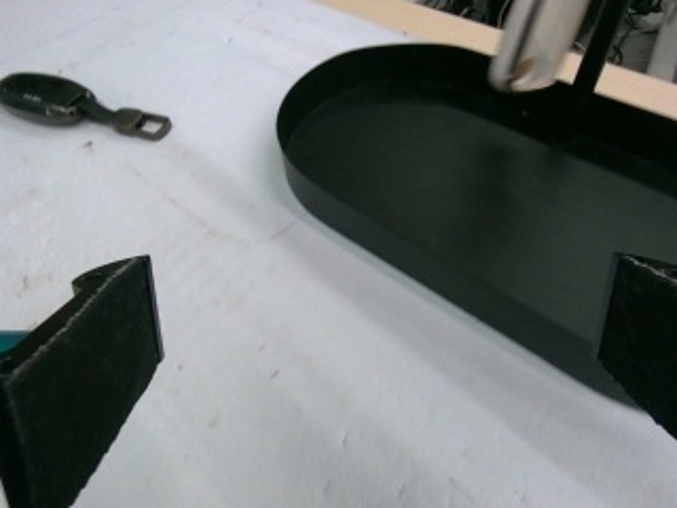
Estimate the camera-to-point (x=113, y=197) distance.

The z-distance from the camera to point (x=113, y=197) is 11.0 inches.

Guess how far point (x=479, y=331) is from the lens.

Point (x=479, y=331) lies at roughly 8.4 inches from the camera.

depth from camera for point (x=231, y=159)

Point (x=231, y=159) lies at roughly 11.7 inches from the camera.

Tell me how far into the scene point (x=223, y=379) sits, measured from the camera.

Measured from the camera, point (x=223, y=379) is 8.1 inches away.

